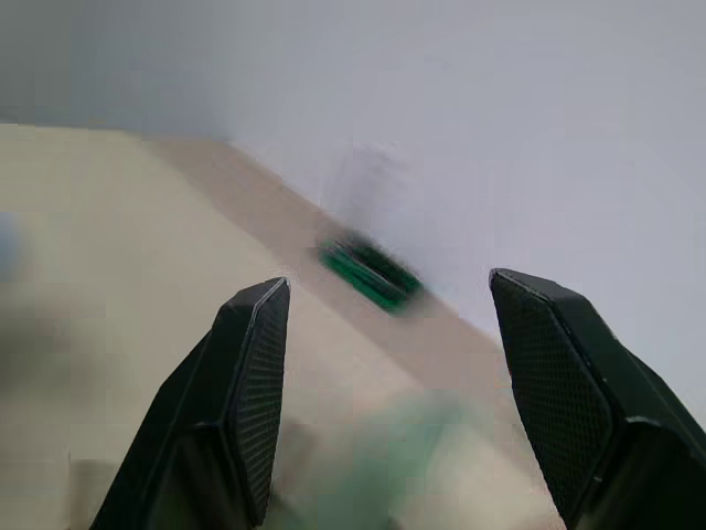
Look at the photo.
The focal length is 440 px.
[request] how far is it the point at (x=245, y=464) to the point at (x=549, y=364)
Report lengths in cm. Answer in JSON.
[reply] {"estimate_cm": 5}
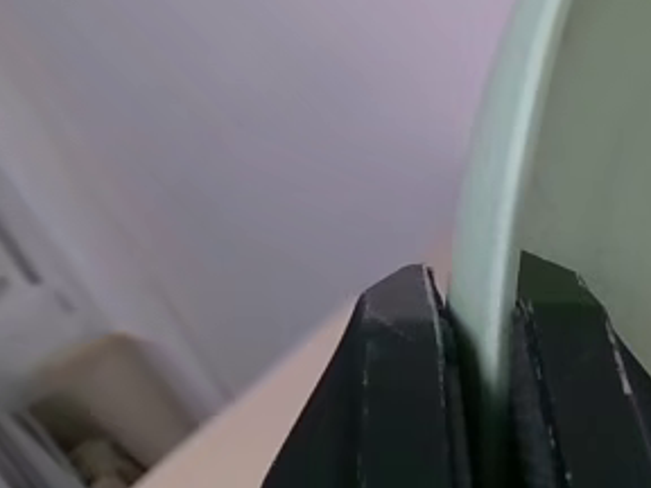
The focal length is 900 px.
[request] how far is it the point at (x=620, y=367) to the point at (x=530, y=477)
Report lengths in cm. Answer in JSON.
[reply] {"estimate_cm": 1}
